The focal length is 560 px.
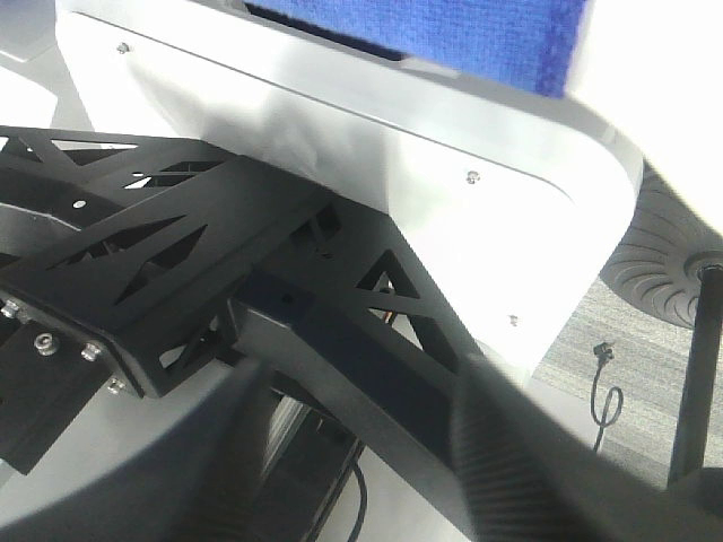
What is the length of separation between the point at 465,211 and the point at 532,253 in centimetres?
5.3

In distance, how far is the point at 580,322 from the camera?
120.4cm

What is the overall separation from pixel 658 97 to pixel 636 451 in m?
1.603

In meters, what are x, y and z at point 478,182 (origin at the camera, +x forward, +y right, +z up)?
(0.362, 0.075, 0.044)

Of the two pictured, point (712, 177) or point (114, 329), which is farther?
point (114, 329)

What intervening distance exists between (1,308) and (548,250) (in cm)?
31.5

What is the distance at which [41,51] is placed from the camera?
72.6cm

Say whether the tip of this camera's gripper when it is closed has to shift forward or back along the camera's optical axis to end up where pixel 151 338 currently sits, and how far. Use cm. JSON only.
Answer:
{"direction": "forward", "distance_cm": 14.8}

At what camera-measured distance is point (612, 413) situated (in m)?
1.397

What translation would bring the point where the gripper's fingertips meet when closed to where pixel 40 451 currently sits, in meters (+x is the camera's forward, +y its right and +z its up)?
(0.129, -0.141, -0.056)

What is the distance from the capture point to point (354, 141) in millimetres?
390

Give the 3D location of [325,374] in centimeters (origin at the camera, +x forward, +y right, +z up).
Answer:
(30.9, -2.0, -6.7)

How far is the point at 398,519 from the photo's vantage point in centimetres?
40.5

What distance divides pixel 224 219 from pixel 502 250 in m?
0.190

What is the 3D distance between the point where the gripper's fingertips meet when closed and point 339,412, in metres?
0.214

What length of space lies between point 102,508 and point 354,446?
31.8cm

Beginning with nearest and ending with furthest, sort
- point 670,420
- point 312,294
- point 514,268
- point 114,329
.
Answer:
point 114,329 < point 312,294 < point 514,268 < point 670,420

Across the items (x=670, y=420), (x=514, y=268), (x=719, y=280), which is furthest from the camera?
(x=670, y=420)

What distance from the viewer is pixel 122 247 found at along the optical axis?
0.317 meters

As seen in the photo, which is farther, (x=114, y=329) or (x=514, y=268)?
(x=514, y=268)

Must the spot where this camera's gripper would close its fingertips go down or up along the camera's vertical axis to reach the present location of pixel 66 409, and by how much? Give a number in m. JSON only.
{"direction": "down", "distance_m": 0.040}

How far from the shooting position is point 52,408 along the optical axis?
253 millimetres

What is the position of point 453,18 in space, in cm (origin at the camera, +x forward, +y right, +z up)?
(10.4, 1.7, 4.3)

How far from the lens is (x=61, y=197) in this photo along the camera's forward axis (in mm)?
363

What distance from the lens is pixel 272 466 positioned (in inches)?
13.93

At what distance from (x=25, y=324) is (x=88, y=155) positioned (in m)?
0.189

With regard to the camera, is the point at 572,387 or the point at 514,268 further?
the point at 572,387
